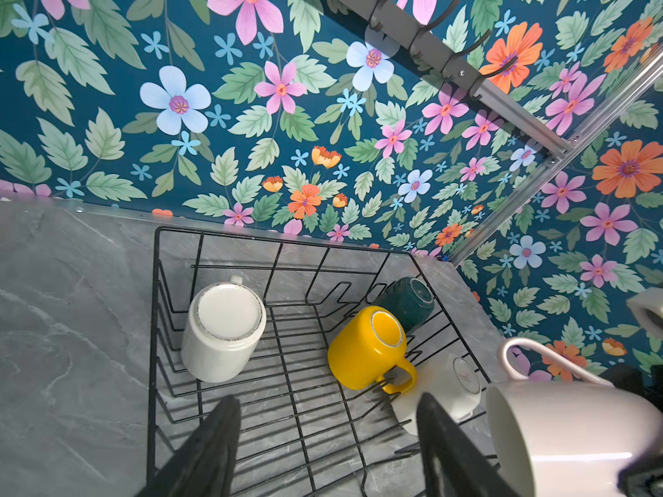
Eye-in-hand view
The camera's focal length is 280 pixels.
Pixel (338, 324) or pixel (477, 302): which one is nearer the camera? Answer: pixel (338, 324)
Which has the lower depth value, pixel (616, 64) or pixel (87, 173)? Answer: pixel (87, 173)
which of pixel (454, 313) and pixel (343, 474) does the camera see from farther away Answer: pixel (454, 313)
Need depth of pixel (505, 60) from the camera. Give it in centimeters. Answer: 49.9
